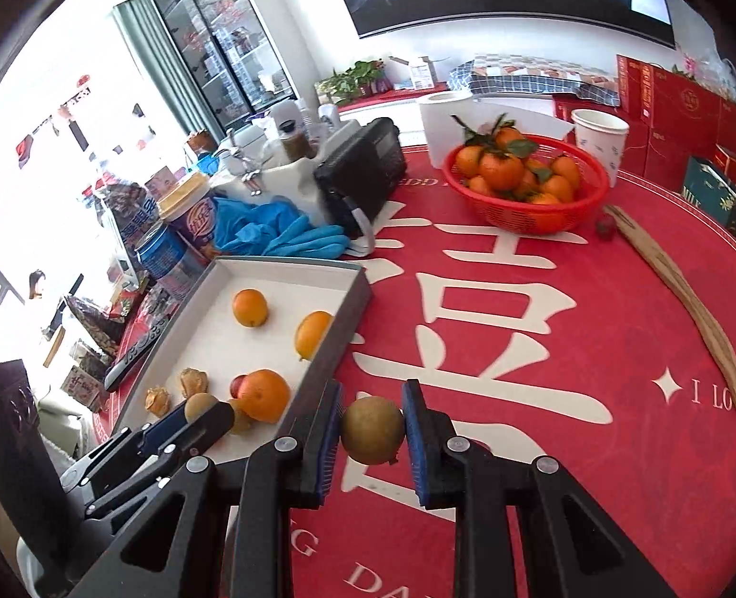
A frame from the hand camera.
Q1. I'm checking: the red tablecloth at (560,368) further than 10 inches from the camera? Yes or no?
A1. no

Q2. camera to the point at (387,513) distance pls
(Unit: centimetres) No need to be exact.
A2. 14 centimetres

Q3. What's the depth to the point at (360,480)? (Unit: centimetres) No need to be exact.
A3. 16 centimetres

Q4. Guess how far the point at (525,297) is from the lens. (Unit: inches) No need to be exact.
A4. 8 inches

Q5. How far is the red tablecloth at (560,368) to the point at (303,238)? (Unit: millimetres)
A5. 260 millimetres

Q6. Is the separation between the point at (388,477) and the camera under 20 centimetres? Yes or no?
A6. yes

